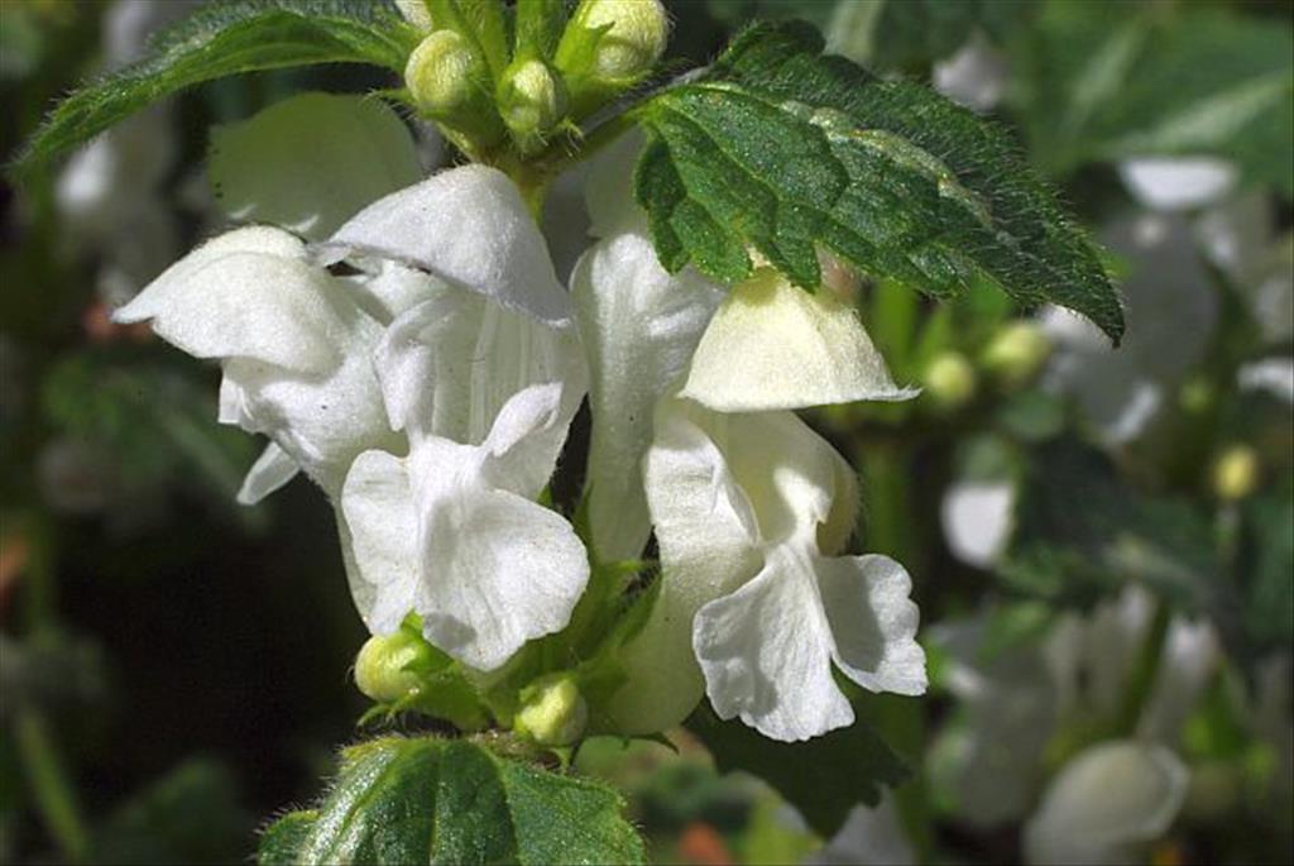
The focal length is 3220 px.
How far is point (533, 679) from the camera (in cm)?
13.8
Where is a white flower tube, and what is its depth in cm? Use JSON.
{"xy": [464, 422], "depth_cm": 13.9}
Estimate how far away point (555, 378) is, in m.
0.136
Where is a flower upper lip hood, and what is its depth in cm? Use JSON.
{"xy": [461, 239], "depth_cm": 12.9}
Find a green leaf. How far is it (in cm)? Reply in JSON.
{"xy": [853, 181], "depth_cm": 13.2}
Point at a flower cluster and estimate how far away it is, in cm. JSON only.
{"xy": [497, 392], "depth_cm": 13.9}
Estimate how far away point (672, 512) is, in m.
0.138
